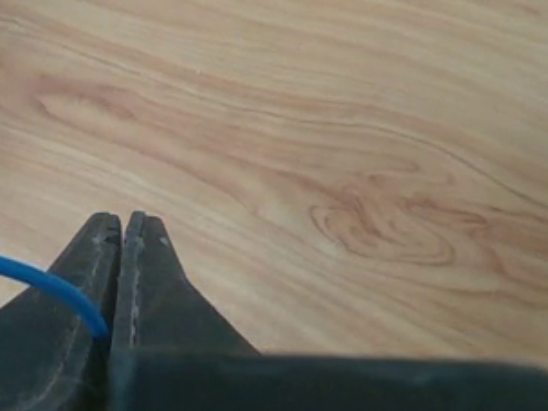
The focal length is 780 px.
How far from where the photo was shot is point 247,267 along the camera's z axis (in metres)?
0.265

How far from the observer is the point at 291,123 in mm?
269

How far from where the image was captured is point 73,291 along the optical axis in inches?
3.83

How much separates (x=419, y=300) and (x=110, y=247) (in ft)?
0.477

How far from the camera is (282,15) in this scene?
0.276 metres

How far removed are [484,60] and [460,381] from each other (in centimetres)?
23.0

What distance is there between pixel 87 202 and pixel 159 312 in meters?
0.206

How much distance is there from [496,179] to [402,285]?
0.042 meters

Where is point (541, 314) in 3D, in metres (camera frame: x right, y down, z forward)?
(0.074, 0.030, 0.236)

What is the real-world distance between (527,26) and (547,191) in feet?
0.170

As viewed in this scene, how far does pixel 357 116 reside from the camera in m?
0.262

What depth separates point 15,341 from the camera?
0.082 meters

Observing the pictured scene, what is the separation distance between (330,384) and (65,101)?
284mm

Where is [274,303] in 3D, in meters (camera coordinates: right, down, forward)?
(-0.001, 0.032, 0.261)

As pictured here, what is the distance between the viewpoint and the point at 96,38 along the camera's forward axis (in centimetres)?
30.1

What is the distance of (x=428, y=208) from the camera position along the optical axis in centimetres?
25.0

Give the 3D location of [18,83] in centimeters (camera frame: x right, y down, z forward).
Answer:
(-10.7, -5.1, 30.9)

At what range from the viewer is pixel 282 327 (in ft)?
0.849
